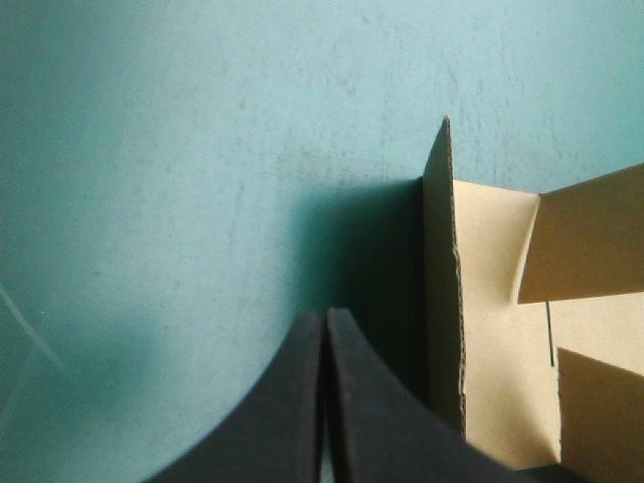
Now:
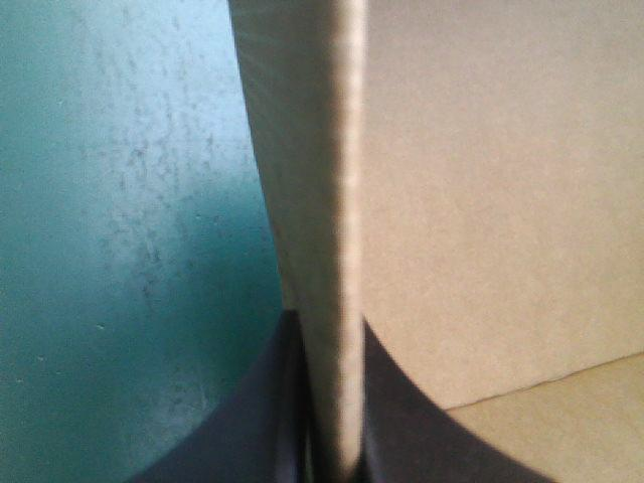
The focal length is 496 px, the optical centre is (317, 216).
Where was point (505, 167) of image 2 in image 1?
out of view
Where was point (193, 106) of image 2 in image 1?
[510, 177]
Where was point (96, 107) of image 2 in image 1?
[454, 156]
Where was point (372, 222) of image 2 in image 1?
out of view
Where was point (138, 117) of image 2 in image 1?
[477, 173]
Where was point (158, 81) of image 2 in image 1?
[491, 151]
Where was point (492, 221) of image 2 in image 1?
out of view
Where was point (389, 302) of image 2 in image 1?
out of view
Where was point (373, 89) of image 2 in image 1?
out of view
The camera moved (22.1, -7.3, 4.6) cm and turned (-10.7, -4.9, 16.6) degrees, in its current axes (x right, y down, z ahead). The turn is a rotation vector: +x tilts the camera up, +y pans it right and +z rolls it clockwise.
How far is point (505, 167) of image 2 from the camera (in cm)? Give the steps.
Same point in image 1: out of view, so can't triangulate
Depth ≈ 17.0 cm
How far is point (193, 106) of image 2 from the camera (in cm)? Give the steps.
Same point in image 1: (510, 177)
Lens distortion: small
With the camera's turn undone = (510, 177) rotated by (10.7, 4.9, -16.6) degrees = (535, 14)
Parallax in x = 535 − 193 = 342 px
Pixels from centre = 535 − 317 = 218 px
Depth = (focal length × move right − pixels from centre × move ahead) ÷ parallax = (496 × 22.1 − 218 × 4.6) ÷ 342 = (10961.6 − 1002.8) ÷ 342 = 9958.8 ÷ 342 = 29.1 cm
